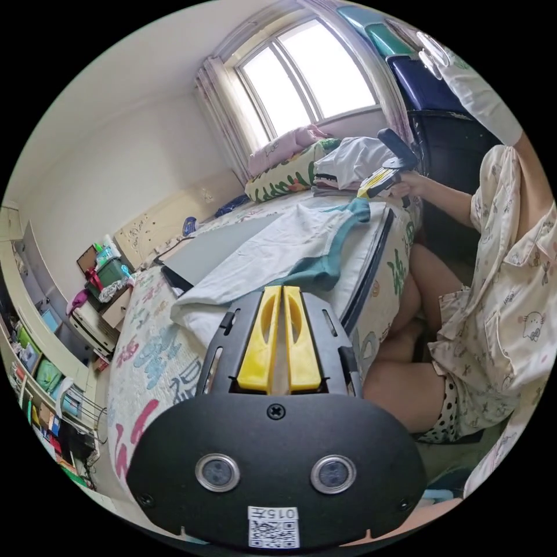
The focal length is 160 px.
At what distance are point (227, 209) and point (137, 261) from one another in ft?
5.177

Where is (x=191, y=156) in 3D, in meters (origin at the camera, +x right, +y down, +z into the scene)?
(-1.531, -2.199, 2.033)

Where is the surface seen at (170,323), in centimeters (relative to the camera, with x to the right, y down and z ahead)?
(-31.7, 11.1, 40.1)

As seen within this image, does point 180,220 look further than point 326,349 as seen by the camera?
Yes

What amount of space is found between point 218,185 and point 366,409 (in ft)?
10.746

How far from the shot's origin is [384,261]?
0.315m

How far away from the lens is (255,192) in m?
1.674

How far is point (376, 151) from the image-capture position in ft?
1.711

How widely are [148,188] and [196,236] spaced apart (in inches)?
58.29

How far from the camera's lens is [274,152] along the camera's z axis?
1318 millimetres

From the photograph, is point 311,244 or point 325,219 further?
point 325,219

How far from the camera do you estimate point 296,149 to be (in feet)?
3.810

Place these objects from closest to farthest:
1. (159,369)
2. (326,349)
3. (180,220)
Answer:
(326,349) < (159,369) < (180,220)

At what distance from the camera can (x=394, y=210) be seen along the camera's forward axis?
1.450ft

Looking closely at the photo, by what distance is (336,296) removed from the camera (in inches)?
9.46

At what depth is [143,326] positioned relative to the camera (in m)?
0.470

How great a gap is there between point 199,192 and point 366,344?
307.4cm

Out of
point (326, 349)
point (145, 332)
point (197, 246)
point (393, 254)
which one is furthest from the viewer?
point (197, 246)

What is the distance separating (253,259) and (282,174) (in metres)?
1.279

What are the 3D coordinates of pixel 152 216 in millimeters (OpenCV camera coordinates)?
(-1961, -1040, 1899)

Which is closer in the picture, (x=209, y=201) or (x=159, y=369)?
(x=159, y=369)

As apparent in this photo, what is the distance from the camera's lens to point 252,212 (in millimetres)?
1206

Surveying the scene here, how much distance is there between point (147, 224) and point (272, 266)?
2638 millimetres
